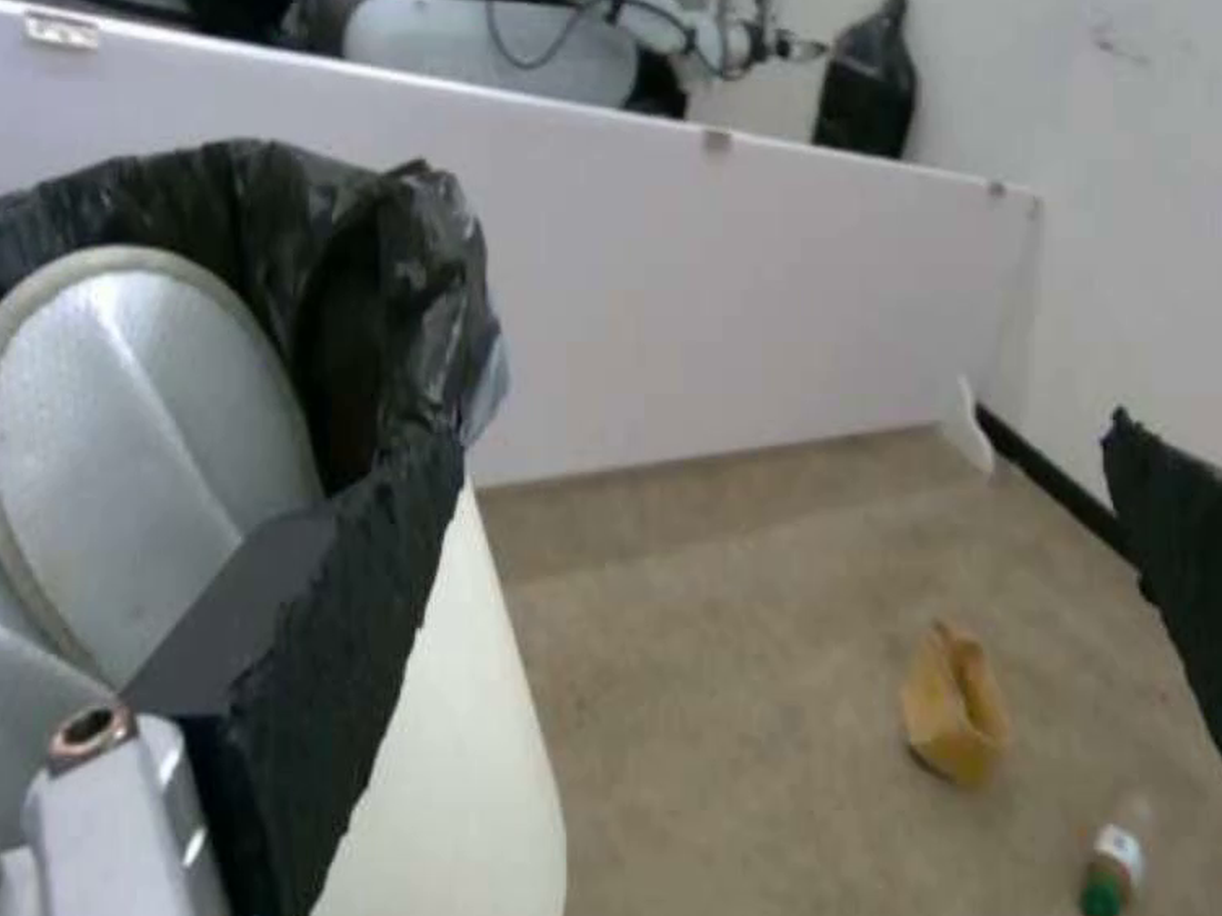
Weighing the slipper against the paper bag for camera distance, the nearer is the slipper.
